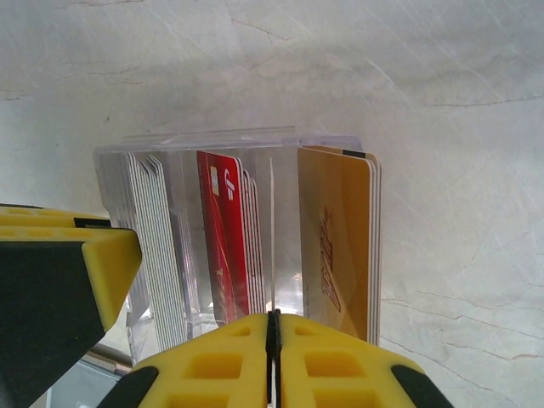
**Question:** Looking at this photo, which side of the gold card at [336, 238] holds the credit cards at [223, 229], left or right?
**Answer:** Left

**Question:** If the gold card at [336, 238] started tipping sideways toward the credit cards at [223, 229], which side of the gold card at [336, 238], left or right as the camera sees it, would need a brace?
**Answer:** Left

